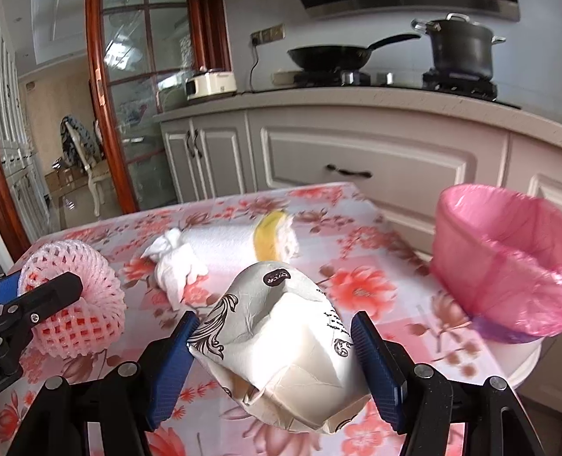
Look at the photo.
Along the viewing direction, how far away is point (390, 70)? Measure in inches. Tell me briefly.
Answer: Somewhere near 37.0 inches.
How far does the camera sit from point (73, 142)? Measure in inches. Tell me briefly.
Answer: Roughly 78.0 inches from the viewpoint.
Point (211, 317) or point (454, 405): which one is farther away from the camera? Tell me briefly.
Answer: The more distant is point (211, 317).
